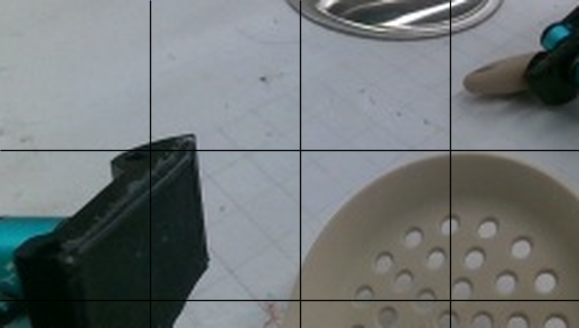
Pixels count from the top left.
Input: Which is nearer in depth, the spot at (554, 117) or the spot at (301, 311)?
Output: The spot at (301, 311).
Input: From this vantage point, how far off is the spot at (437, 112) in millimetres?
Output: 272 mm.
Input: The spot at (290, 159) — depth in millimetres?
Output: 256 mm.
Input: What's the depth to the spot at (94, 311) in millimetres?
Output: 67 mm.
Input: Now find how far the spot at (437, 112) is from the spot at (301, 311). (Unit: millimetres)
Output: 132 mm.
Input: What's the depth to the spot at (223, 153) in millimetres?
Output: 263 mm.
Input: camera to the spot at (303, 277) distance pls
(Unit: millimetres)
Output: 190 mm.
